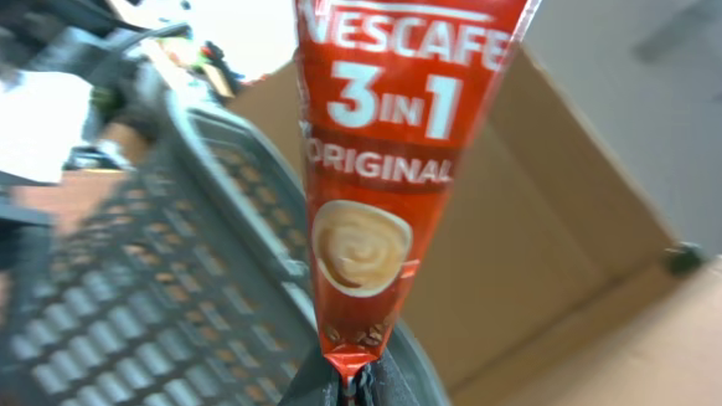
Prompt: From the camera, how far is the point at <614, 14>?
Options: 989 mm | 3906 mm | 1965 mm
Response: 1965 mm

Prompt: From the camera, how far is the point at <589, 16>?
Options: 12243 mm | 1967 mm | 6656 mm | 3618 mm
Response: 1967 mm

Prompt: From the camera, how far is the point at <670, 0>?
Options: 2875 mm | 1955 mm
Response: 1955 mm

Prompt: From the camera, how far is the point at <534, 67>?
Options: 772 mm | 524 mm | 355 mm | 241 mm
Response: 772 mm

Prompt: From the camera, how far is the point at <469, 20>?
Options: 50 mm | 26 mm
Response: 50 mm

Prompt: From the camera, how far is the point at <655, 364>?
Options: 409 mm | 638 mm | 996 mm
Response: 638 mm

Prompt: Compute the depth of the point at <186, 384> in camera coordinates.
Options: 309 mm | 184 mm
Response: 309 mm

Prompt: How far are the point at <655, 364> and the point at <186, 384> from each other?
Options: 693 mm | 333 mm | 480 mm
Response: 693 mm

